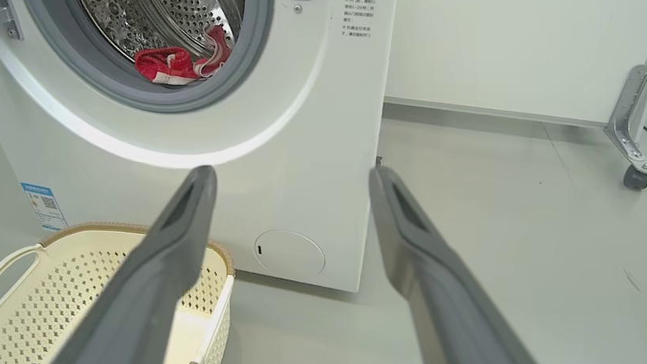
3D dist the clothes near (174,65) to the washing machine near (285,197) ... 23.5 centimetres
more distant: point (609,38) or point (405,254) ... point (609,38)
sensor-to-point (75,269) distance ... 52.7 centimetres
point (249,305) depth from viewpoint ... 59.6 centimetres
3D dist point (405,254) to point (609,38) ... 102.2 centimetres
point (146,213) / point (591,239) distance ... 78.0 centimetres
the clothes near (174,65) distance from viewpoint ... 50.4 centimetres
